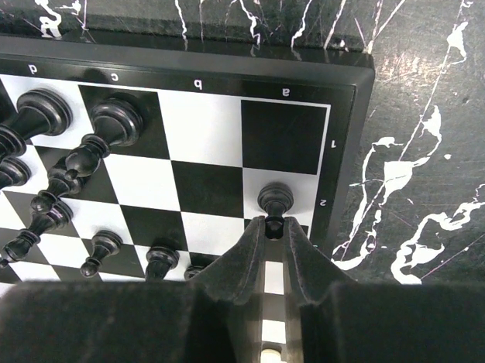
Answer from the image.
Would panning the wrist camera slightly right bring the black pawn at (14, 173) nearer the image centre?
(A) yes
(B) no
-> B
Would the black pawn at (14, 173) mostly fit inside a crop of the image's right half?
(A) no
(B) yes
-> A
